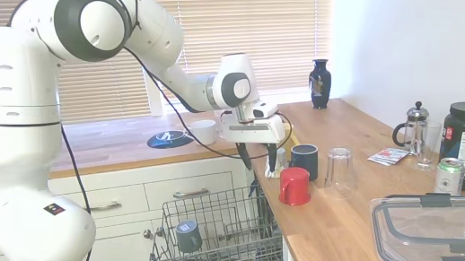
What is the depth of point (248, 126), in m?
1.002
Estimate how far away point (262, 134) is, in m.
0.985
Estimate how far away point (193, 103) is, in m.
0.898
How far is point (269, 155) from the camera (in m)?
1.015
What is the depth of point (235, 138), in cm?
104.4
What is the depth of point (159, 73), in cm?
76.4
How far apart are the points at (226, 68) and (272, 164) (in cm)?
30.8
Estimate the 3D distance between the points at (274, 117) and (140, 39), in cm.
41.7
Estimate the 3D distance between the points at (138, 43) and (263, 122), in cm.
40.0
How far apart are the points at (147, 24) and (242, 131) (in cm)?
44.5
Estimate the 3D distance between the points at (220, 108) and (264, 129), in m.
0.147
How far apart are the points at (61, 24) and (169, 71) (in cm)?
33.9
